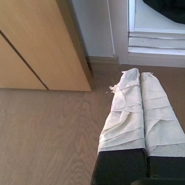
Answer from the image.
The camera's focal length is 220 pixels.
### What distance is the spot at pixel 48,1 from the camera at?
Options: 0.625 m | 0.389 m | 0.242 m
0.389 m

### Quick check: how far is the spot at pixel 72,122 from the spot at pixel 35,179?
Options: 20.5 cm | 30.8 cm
20.5 cm

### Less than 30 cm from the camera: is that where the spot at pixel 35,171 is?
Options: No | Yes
No

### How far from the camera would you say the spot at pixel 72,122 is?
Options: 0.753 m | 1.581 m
0.753 m

